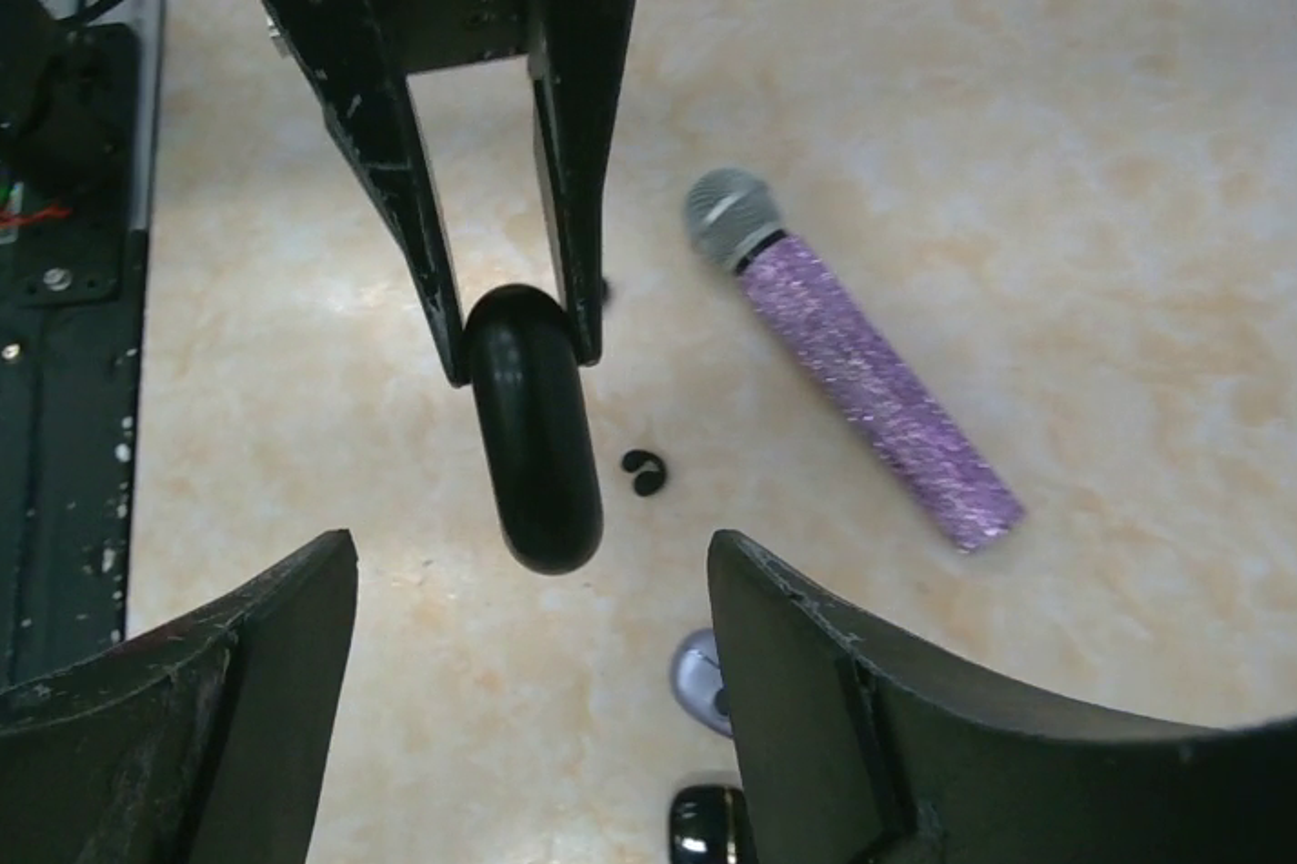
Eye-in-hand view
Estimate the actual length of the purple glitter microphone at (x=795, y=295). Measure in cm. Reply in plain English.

around 23.4 centimetres

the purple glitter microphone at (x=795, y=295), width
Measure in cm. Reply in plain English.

Close to 3.7 centimetres.

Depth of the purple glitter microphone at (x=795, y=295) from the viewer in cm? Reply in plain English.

Its depth is about 40.4 centimetres.

